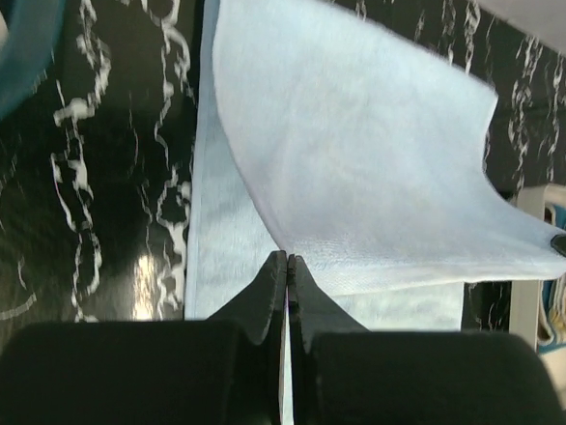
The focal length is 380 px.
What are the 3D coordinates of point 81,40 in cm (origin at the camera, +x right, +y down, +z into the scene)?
(-12.1, -10.4, 22.9)

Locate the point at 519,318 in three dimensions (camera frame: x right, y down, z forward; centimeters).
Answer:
(28.9, 13.0, 44.7)

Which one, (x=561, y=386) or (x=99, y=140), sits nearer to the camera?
(x=99, y=140)

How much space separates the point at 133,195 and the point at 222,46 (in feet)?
0.40

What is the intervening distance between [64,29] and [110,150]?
7.3cm

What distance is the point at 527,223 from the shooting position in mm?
334

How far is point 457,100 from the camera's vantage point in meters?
0.40

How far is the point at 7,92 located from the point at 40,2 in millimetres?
40

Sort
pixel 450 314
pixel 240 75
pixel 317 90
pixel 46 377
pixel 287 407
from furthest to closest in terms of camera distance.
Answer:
1. pixel 450 314
2. pixel 317 90
3. pixel 240 75
4. pixel 287 407
5. pixel 46 377

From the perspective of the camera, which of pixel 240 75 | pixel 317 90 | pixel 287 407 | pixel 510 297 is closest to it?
pixel 287 407

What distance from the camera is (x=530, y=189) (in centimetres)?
45.0

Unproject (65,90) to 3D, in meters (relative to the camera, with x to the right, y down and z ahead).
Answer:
(-0.129, -0.073, 0.226)

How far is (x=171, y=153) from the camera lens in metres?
0.26

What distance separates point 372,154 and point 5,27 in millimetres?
261

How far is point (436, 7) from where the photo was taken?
0.40 m

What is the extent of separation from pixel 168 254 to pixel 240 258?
5.3cm

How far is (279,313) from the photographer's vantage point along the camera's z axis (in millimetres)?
87

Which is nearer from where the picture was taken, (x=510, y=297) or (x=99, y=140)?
(x=99, y=140)

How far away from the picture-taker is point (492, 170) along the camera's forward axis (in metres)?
0.46

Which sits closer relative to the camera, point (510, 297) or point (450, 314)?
point (450, 314)

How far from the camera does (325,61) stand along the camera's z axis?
31.3cm

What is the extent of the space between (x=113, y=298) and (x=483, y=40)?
0.48m

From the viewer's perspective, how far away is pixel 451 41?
411 millimetres
